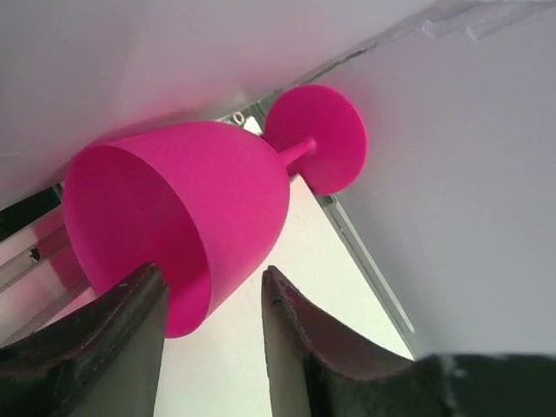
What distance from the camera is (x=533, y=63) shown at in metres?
0.246

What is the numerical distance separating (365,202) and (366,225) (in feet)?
0.064

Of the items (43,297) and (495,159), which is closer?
(43,297)

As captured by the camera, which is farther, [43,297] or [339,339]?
[43,297]

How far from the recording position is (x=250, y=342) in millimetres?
244

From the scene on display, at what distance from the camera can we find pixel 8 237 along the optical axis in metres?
0.199

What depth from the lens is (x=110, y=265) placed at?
188 millimetres

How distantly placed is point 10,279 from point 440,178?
25.9cm

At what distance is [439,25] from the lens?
0.256 metres

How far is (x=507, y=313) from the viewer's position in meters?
0.330

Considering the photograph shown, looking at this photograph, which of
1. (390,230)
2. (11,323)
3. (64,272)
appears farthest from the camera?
(390,230)

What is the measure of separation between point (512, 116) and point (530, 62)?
30 mm

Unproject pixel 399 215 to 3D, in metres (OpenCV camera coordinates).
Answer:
(0.085, 0.005, 0.330)

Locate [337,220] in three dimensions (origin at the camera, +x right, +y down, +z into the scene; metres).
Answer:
(0.045, 0.009, 0.353)

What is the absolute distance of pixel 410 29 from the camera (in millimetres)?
263

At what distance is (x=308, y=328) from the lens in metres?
0.086

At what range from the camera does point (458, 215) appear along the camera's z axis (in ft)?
1.013

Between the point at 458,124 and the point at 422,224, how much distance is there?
3.02 inches

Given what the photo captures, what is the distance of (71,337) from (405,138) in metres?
0.261

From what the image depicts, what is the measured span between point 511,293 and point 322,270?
13.1 centimetres

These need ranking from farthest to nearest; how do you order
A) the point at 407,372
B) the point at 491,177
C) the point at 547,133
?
the point at 491,177, the point at 547,133, the point at 407,372

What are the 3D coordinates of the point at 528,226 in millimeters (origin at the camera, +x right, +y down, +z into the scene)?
(153, 11, 292)

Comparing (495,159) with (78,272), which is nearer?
(78,272)
